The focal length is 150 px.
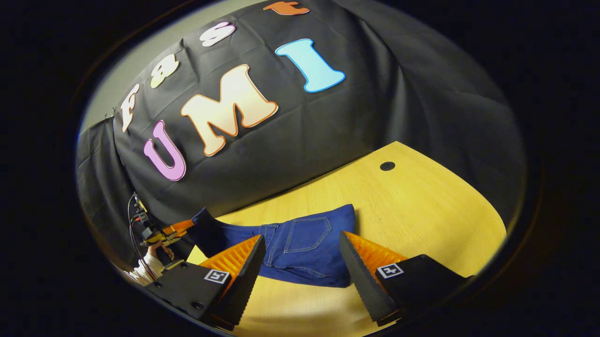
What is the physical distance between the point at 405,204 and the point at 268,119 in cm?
55.6

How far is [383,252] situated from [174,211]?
113.7 centimetres

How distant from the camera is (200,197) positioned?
27.15 inches

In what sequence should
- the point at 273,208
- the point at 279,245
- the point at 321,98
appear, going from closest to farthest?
the point at 279,245
the point at 321,98
the point at 273,208

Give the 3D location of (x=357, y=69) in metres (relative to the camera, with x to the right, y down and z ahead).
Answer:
(0.219, -0.446, 0.418)

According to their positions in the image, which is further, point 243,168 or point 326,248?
point 243,168

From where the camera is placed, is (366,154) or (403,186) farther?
(366,154)

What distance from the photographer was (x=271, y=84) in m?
0.471

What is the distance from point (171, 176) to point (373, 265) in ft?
3.101

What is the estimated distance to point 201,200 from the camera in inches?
27.49

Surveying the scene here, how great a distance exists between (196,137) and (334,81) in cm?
64.0

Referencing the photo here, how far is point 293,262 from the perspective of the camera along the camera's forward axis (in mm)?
298

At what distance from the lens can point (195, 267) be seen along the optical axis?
0.062m

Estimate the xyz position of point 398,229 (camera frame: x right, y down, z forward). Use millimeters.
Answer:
(231, 150, 277)

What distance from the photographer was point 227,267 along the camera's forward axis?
3.13 inches

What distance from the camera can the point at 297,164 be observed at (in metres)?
0.625

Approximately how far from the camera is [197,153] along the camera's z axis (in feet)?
1.923

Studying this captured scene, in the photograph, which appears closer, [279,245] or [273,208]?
[279,245]

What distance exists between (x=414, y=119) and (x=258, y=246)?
0.791 m

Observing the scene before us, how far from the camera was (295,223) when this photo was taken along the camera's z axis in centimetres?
42.1

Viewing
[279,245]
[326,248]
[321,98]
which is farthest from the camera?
[321,98]

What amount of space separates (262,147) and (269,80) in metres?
0.306

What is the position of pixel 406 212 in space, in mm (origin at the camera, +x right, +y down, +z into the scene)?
(270, 114, 305)
